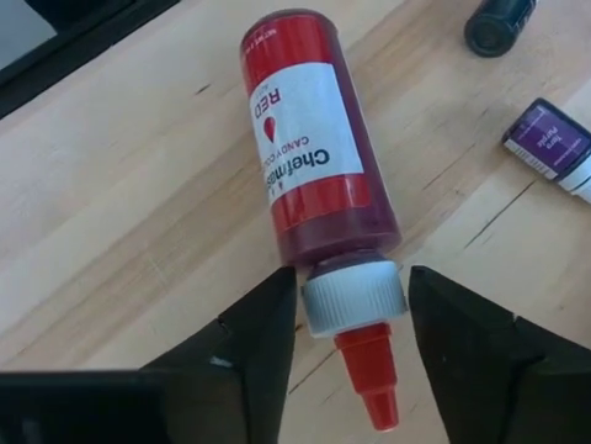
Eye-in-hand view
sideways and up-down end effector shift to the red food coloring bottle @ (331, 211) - left 1 cm; up 2 cm
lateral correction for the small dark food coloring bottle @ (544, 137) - right 6 cm
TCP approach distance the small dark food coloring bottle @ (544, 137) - 3 cm
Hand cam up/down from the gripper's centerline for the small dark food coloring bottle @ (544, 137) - up
